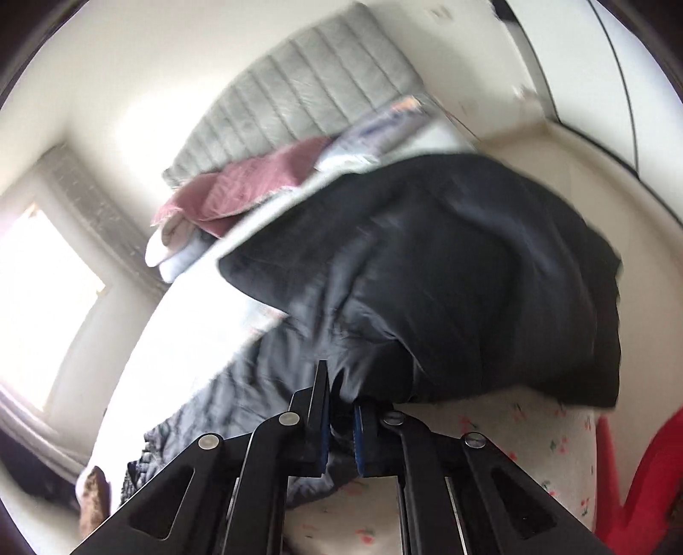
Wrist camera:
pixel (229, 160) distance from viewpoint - 124.7 cm
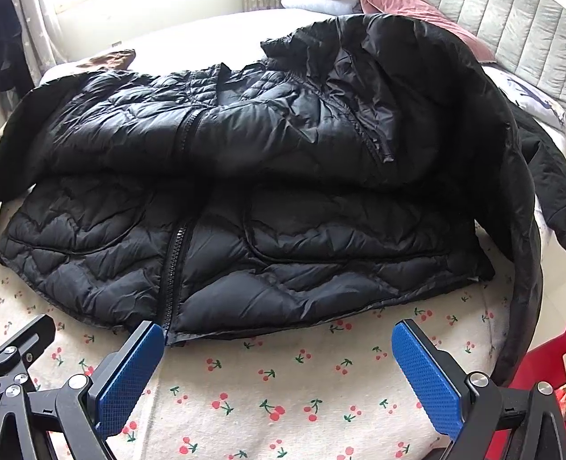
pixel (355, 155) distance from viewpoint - 24.0 cm
